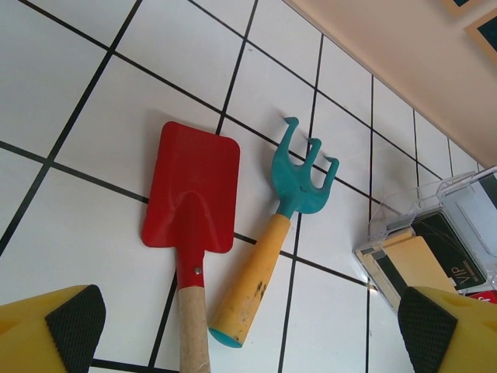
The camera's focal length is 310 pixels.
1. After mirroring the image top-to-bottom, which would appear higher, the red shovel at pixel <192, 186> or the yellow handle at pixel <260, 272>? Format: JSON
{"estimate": "the yellow handle"}
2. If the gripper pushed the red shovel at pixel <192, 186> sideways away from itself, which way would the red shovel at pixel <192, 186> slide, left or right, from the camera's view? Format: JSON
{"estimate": "left"}
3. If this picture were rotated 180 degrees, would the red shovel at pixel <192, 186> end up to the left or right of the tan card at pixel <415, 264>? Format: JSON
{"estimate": "right"}
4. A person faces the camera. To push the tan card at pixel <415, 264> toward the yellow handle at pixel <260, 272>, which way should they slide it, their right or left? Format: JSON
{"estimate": "right"}
